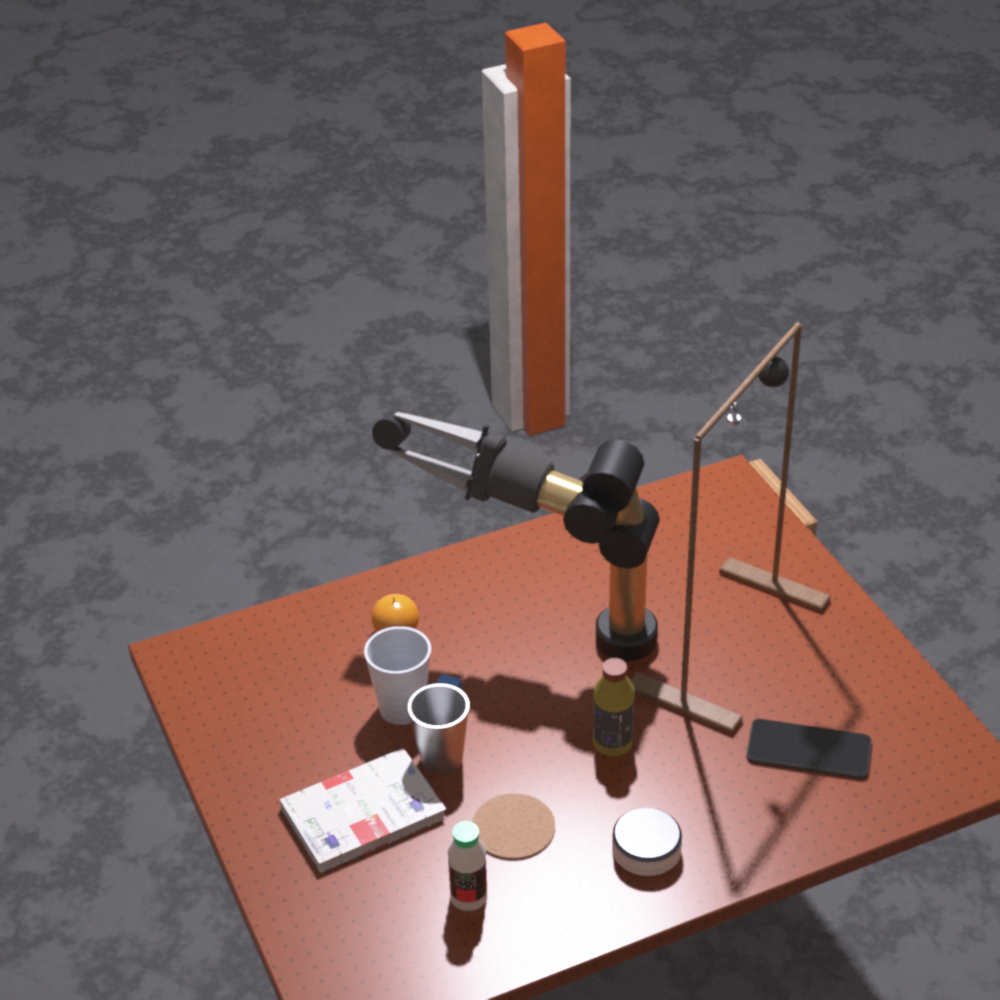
deeper object, the can at column 646, row 842 vs the point at column 865, row 292: the point at column 865, row 292
the bottle at column 613, row 710 camera range: 2.4 meters
depth of the cup at column 439, row 727: 2.4 meters
viewer distance to the point at column 913, row 918: 3.2 meters
